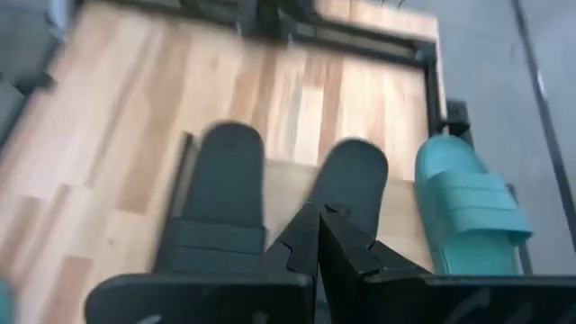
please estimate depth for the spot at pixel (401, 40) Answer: About 65.8 cm
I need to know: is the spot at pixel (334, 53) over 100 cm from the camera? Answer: No
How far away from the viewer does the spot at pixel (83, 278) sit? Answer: About 40.7 cm
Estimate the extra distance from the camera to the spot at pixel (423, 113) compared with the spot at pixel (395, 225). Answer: About 25.4 cm
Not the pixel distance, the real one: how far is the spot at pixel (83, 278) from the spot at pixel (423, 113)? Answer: About 65.6 cm
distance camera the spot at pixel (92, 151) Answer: About 47.4 cm
